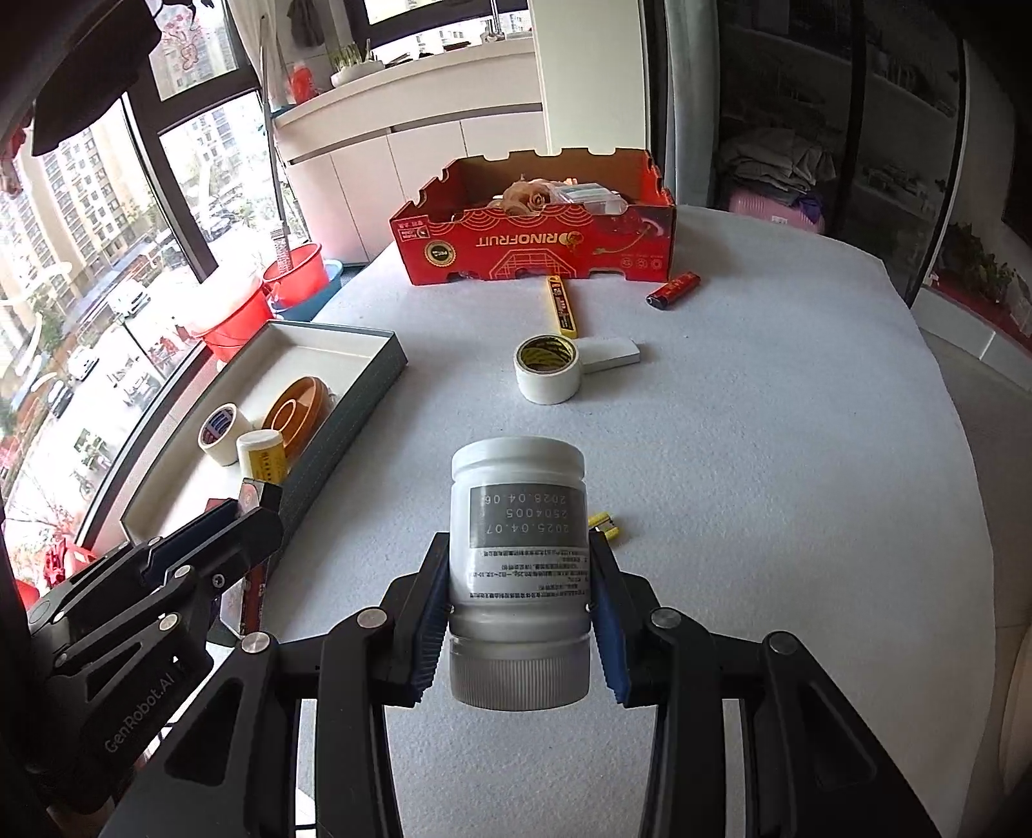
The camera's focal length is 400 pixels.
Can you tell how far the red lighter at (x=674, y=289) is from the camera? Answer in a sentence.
The depth of the red lighter at (x=674, y=289) is 0.348 m.
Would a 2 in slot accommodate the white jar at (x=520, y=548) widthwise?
yes
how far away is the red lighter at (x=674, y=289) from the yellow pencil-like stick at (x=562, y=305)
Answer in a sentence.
Measured in 3D, the distance from the yellow pencil-like stick at (x=562, y=305) to the red lighter at (x=674, y=289) is 0.114 m.
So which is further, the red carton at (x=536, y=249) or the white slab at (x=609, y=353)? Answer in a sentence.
In this photo, of the red carton at (x=536, y=249) and the white slab at (x=609, y=353), the more distant one is the red carton.
